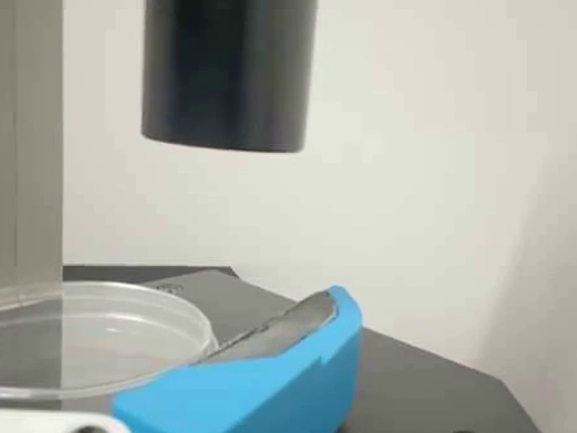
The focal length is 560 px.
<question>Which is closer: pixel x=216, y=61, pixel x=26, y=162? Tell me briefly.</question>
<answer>Should be pixel x=216, y=61.</answer>
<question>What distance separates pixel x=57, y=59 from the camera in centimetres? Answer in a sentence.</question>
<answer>The depth is 24.2 cm.</answer>
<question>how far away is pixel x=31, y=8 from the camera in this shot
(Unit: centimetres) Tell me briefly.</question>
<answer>Roughly 23.1 cm from the viewpoint.</answer>
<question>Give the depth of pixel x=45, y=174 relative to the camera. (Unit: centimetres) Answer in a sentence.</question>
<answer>Pixel x=45, y=174 sits about 24.9 cm away.</answer>
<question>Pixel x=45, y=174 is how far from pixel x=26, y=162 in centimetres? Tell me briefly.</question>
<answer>Looks like 0.9 cm.</answer>
